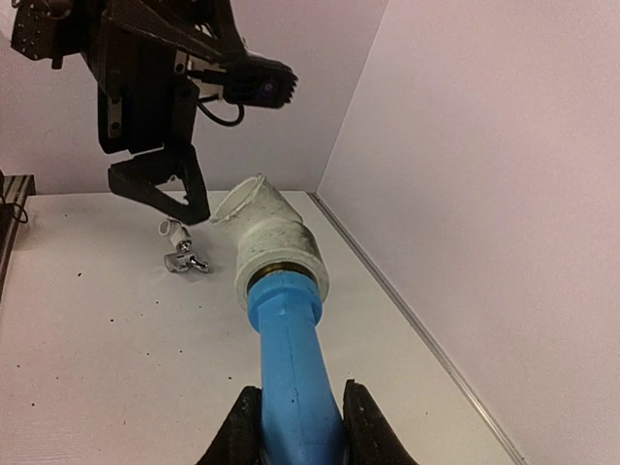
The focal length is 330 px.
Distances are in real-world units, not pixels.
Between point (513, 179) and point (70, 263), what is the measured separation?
757mm

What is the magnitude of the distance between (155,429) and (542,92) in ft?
2.405

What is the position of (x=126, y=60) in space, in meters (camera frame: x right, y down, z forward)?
(-0.098, -0.096, 0.150)

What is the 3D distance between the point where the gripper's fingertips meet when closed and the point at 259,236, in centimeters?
6.6

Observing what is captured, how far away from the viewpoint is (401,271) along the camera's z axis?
0.697m

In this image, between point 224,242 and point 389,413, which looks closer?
point 389,413

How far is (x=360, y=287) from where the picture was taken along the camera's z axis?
0.664 metres

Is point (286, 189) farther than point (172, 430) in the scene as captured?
Yes

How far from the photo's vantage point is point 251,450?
0.199 feet

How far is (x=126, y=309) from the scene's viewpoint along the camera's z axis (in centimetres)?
44.9

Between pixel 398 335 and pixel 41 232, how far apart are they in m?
0.701

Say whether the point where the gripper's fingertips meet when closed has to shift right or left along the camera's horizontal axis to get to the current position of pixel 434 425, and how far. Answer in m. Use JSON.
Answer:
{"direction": "right", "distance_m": 0.204}

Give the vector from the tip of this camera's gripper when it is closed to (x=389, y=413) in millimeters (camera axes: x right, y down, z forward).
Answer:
(128, 219, 347)

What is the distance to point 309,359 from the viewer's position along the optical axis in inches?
3.57

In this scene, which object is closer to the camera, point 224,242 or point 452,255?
point 452,255

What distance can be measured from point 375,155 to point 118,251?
0.585 m

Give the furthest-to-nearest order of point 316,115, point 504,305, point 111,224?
1. point 316,115
2. point 111,224
3. point 504,305

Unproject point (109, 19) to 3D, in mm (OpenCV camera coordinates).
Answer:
(-96, -106, 123)

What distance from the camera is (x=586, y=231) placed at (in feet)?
1.211

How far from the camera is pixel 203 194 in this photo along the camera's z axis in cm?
20.8

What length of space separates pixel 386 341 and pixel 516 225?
30.3 cm

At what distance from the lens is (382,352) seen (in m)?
0.538

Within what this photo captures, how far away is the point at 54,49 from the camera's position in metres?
0.178

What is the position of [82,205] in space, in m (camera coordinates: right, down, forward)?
(-0.459, -0.057, 0.592)

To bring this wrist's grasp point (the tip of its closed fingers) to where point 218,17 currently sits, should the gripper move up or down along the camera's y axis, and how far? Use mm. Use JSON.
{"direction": "up", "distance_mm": 163}

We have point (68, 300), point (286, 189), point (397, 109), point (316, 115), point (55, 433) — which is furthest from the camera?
point (286, 189)

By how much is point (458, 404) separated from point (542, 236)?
31.2 cm
